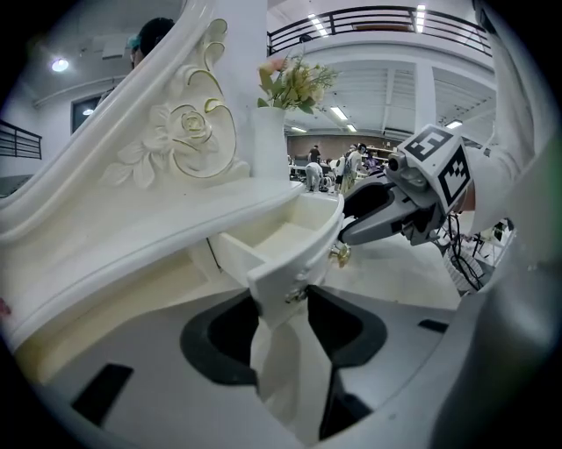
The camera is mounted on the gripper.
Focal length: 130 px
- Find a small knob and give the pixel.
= <297, 296>
